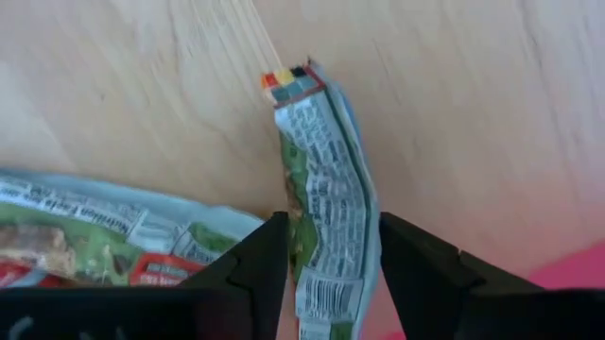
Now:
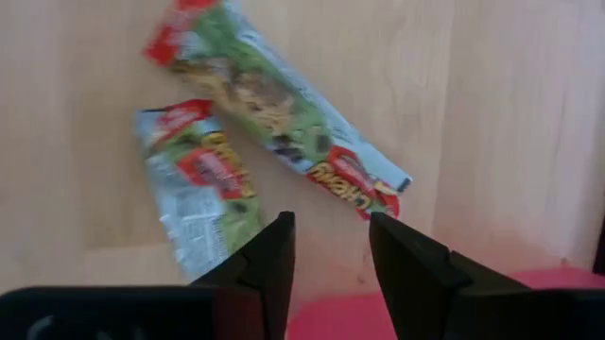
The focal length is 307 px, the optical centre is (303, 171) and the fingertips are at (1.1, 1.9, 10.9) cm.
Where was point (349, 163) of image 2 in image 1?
[157, 274]
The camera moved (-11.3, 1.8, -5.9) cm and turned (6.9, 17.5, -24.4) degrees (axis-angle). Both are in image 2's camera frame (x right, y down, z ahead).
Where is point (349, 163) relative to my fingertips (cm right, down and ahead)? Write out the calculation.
Same point in image 1: (157, 274)
Lens distortion: small
With the camera's turn undone = (157, 274) rotated by (-6.9, -17.5, 24.4) degrees = (-43, 233)
Disparity in x = -43 - 349 = -392 px
Pixels from centre = -43 - 303 = -346 px
Depth = (focal length * move right - pixels from centre * move ahead) / disparity = (307 * (-11.3) - (-346) * (-5.9)) / (-392) = (-3469.1 - 2041.4) / (-392) = -5510.5 / (-392) = 14.1 cm
Right of the camera = (x - centre x) * depth / focal length = (349 - 303) * 14.1 / 307 = 2.1 cm
Down from the camera = (y - centre y) * depth / focal length = (163 - 171) * 14.1 / 307 = -0.4 cm
Offset = (right, down, depth) - fingertips = (2.1, -0.4, 14.1) - (1.1, 1.9, 10.9) = (1.0, -2.3, 3.2) cm
Between the fingers? no
